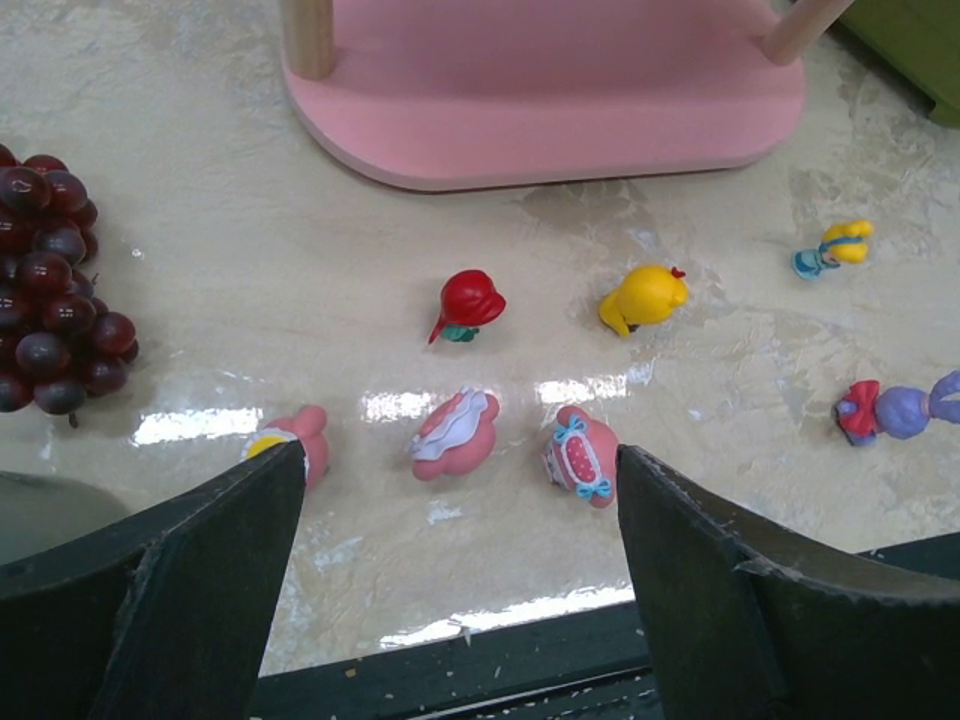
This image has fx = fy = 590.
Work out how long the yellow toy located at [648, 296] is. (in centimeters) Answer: 5.6
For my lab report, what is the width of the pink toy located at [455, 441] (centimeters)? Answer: 3.7
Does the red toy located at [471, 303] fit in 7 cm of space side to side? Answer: yes
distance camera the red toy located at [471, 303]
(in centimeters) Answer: 32.7
